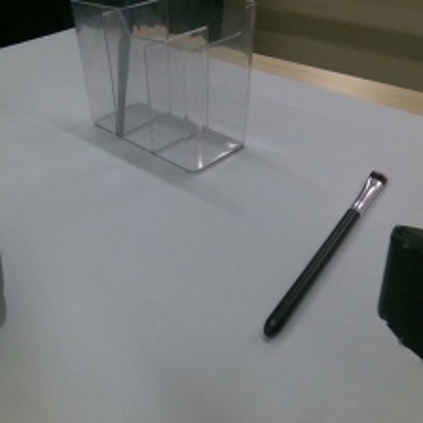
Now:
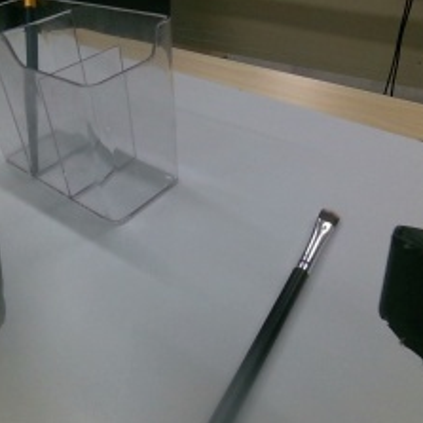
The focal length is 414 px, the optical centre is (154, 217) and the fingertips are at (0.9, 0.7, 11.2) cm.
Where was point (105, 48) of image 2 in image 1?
[196, 27]
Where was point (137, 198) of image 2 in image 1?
[212, 155]
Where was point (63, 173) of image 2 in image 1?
[150, 133]
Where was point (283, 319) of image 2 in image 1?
[326, 261]
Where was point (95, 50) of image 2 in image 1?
[187, 29]
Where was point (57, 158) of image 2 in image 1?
[146, 118]
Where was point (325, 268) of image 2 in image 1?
[371, 219]
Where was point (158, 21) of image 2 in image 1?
[246, 4]
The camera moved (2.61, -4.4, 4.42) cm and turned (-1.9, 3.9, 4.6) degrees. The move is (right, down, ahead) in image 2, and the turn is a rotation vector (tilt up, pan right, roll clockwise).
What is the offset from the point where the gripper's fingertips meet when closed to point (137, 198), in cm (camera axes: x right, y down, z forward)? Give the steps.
Same point in image 1: (212, 155)
Lens distortion: small
Without the rotation = (212, 155) rotated by (1.9, -3.9, -4.6) degrees = (178, 138)
Parallax in y = 138 - 198 = -60 px
Pixels from centre = 138 - 217 = -79 px
Depth = (focal length * move down - pixels from centre * move ahead) / parallax = (414 * (-4.4) - (-79) * 4.42) / (-60) = (-1821.6 - (-349.18)) / (-60) = -1472.42 / (-60) = 24.5 cm
Right of the camera = (x - centre x) * depth / focal length = (137 - 154) * 24.5 / 414 = -1.0 cm
Down from the camera = (y - centre y) * depth / focal length = (198 - 217) * 24.5 / 414 = -1.1 cm
Offset = (right, down, depth) - fingertips = (-1.0, -1.1, 24.5) - (0.9, 0.7, 11.2) = (-1.9, -1.8, 13.3) cm
Between the fingers? no
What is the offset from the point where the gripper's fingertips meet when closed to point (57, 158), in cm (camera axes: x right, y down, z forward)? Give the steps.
Same point in image 1: (146, 118)
Lens distortion: small
Without the rotation = (146, 118) rotated by (1.9, -3.9, -4.6) degrees = (109, 105)
Parallax in y = 105 - 158 = -53 px
Pixels from centre = 105 - 217 = -112 px
Depth = (focal length * move down - pixels from centre * move ahead) / parallax = (414 * (-4.4) - (-112) * 4.42) / (-53) = (-1821.6 - (-495.04)) / (-53) = -1326.56 / (-53) = 25.0 cm
Right of the camera = (x - centre x) * depth / focal length = (57 - 154) * 25.0 / 414 = -5.9 cm
Down from the camera = (y - centre y) * depth / focal length = (158 - 217) * 25.0 / 414 = -3.6 cm
Offset = (right, down, depth) - fingertips = (-5.9, -3.6, 25.0) - (0.9, 0.7, 11.2) = (-6.8, -4.3, 13.8) cm
Between the fingers? no
